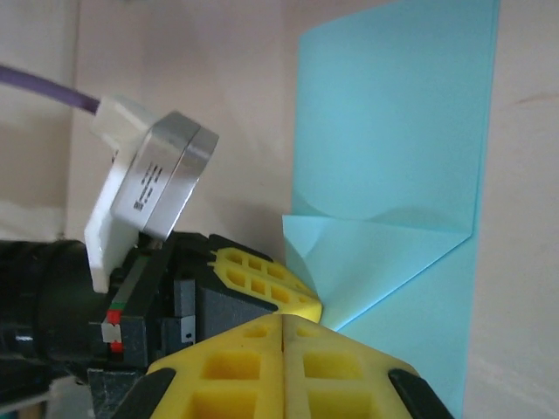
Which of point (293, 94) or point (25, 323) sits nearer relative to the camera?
point (25, 323)

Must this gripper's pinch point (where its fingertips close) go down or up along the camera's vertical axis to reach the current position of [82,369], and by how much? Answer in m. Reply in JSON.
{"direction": "down", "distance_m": 0.040}

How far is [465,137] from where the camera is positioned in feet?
0.447

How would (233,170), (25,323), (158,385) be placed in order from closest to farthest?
(158,385) → (25,323) → (233,170)

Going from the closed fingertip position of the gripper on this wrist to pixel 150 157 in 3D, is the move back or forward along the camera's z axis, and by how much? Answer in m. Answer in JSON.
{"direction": "forward", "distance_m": 0.030}

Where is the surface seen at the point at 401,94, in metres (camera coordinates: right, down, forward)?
(0.056, -0.052, 0.156)

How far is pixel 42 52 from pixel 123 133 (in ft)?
1.888

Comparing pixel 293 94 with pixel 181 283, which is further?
pixel 293 94

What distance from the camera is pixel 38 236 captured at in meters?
0.599

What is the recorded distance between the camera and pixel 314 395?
2.26 inches

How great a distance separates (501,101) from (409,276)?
7.9 cm

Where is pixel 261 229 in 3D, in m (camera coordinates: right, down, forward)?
(-0.010, 0.013, 0.223)

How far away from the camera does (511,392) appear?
12.4 centimetres

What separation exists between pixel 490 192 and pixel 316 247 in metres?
0.089

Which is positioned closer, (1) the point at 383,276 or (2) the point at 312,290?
(1) the point at 383,276

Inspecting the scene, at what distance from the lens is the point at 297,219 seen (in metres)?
0.201

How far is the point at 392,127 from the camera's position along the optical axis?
159 millimetres

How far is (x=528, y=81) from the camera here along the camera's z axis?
12.1 centimetres

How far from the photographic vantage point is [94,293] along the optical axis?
0.152 m

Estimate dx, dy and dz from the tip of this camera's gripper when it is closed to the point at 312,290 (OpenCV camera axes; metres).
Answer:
(0.018, 0.011, 0.098)

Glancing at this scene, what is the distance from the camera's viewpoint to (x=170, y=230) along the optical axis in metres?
0.136

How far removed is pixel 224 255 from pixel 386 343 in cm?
9.0

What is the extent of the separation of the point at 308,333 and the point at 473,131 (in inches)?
4.19

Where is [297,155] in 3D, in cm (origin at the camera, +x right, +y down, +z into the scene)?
(1.2, -3.2, 20.2)

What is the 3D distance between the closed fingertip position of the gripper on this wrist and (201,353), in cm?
3.0

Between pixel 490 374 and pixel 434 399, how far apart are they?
96 millimetres

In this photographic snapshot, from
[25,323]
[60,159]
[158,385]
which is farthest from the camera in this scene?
[60,159]
